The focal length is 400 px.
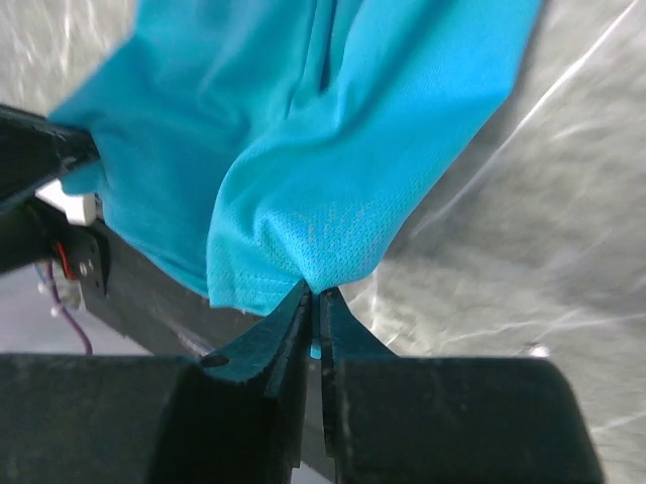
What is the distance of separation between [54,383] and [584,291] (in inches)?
7.51

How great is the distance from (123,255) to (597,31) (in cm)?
36.3

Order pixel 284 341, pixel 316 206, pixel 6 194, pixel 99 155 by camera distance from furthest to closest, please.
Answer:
1. pixel 99 155
2. pixel 6 194
3. pixel 316 206
4. pixel 284 341

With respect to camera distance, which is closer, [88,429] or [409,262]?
[88,429]

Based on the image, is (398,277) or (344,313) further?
(398,277)

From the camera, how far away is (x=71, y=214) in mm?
327

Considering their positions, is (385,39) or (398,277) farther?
(398,277)

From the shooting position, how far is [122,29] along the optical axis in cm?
25.3

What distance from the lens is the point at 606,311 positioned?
168 mm

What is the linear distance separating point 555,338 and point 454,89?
4.84 inches

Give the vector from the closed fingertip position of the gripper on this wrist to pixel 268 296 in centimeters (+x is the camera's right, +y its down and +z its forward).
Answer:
(-1.9, 0.4, 0.6)

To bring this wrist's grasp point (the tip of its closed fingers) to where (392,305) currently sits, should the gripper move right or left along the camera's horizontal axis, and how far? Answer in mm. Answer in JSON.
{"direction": "right", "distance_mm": 40}

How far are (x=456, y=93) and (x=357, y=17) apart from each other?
0.049 metres

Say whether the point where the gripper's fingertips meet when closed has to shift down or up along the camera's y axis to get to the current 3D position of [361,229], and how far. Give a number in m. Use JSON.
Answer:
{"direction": "up", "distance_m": 0.022}

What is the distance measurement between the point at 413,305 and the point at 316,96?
119 millimetres

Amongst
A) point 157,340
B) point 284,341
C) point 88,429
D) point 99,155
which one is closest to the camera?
point 88,429

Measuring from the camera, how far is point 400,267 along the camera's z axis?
21.3 cm

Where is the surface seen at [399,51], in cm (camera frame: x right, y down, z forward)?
(2.6, -7.2, 15.2)

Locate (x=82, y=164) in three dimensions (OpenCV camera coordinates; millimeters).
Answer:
(-119, -36, 188)

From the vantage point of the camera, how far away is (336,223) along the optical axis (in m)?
0.135

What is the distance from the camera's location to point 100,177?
19.5 cm

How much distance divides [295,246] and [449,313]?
110mm

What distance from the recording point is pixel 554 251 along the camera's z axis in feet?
0.557

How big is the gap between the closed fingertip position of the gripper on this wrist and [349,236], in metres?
0.028

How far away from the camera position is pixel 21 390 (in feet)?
0.106

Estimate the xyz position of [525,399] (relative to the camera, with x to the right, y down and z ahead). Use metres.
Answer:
(0.016, 0.013, 0.031)

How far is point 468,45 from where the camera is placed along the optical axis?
0.483 ft
